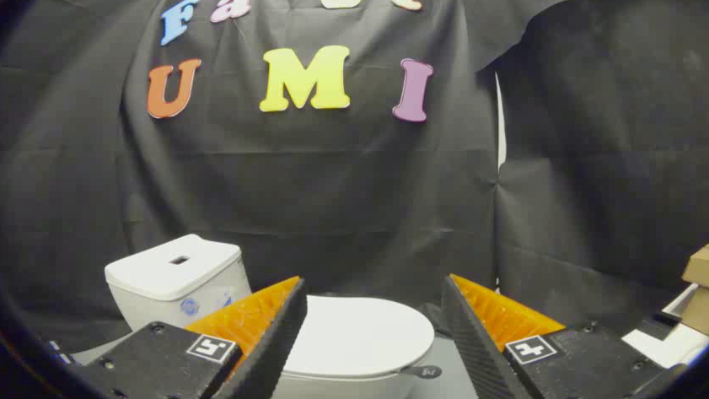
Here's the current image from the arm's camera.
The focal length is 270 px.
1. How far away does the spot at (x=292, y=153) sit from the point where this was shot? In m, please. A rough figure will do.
0.98 metres
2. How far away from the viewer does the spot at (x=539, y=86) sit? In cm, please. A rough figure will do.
69 centimetres
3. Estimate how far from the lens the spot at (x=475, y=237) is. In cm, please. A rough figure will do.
101 centimetres
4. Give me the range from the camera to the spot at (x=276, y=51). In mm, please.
897 millimetres
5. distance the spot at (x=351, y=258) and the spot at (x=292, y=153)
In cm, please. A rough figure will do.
53 centimetres
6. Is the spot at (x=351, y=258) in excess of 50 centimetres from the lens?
yep
